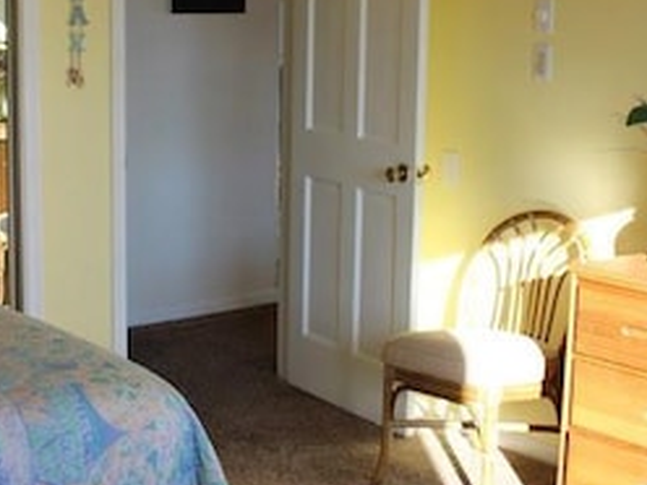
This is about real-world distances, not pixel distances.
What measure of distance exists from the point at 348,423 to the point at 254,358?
3.00ft

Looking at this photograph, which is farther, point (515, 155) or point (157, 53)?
point (157, 53)

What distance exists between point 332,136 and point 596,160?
1097 mm

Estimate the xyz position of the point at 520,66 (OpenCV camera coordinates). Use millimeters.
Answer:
(655, -587, 4702)

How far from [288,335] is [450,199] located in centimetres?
96

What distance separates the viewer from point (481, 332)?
4456mm

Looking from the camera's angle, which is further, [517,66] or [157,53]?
[157,53]

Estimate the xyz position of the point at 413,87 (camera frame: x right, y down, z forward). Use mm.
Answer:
(305, -527, 4779)

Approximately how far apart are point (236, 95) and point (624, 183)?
2616 mm

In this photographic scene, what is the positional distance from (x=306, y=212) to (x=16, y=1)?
1375 millimetres

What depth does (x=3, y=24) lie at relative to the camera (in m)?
4.70

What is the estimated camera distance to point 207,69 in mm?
6447

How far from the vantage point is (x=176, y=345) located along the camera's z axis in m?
6.09

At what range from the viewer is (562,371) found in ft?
14.3

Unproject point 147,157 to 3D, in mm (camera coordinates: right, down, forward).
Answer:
(-799, -385, 6334)

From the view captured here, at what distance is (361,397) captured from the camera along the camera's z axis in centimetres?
519

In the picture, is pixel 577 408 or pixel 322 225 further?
pixel 322 225

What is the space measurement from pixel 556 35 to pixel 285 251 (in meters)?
1.49

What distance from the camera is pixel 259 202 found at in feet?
22.2

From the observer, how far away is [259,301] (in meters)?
6.87

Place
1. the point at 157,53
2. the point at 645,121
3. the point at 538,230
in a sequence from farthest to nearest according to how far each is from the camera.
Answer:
the point at 157,53 → the point at 538,230 → the point at 645,121

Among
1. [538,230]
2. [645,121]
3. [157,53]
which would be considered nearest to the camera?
[645,121]

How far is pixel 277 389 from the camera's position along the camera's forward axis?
5.49 meters
